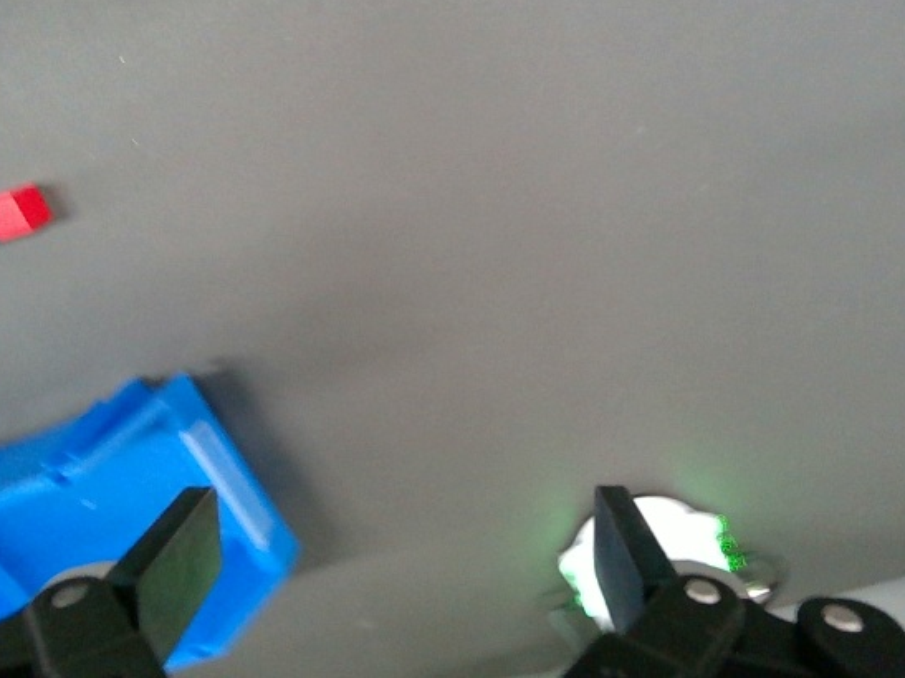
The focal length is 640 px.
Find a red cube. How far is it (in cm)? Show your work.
Pixel: (14, 214)
Opposite edges: (8, 193), (22, 235)
Span in pixels = sqrt((22 - 8)^2 + (235 - 193)^2) = 44 px
Physical span ≈ 3.8 cm
Depth = focal length * physical span / span in pixels = 640 * 3.8 / 44 = 55.3 cm
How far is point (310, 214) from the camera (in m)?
0.60
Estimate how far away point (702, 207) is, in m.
0.61
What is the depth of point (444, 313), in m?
0.65
